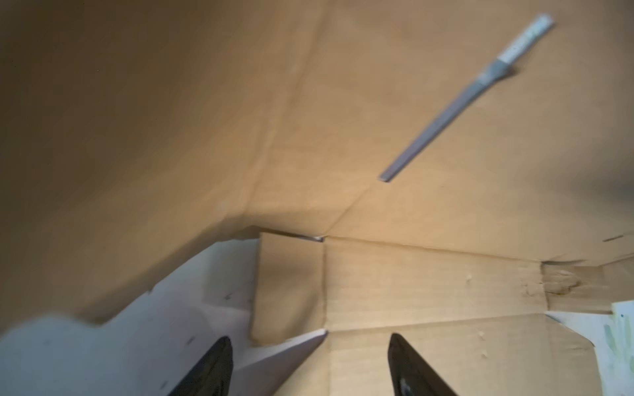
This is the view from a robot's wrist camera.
The distance from the camera to the spot at pixel (356, 369) is 0.13 m.
When the spot at pixel (387, 333) and the spot at pixel (175, 265) are compared by camera distance, the farther is the spot at pixel (387, 333).
The spot at pixel (488, 86) and the spot at pixel (169, 287) differ in depth, and the closer of them is the spot at pixel (488, 86).
From the lens, the spot at pixel (264, 331) is about 0.11 m away.
